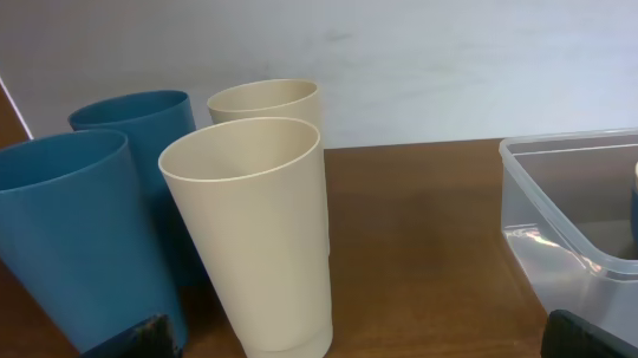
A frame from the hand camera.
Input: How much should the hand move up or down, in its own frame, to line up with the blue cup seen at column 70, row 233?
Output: Down: 3.8 centimeters
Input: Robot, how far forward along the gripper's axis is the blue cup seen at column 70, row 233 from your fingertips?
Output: 10.9 centimeters
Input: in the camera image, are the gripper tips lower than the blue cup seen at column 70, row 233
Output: Yes
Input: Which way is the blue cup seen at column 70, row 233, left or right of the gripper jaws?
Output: Left
